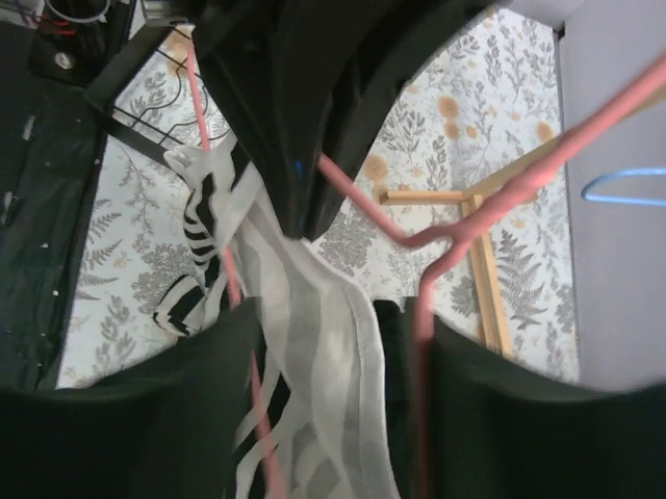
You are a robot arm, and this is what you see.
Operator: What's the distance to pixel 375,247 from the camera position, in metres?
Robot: Close to 0.554 metres.
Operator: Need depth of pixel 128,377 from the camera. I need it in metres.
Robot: Approximately 0.076 metres.
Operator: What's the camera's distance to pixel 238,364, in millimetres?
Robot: Maybe 114 millimetres.
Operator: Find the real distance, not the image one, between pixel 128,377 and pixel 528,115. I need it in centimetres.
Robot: The distance is about 78.5 centimetres.
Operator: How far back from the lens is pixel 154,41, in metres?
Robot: Estimated at 0.473 metres.
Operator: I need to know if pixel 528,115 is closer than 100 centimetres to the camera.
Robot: yes
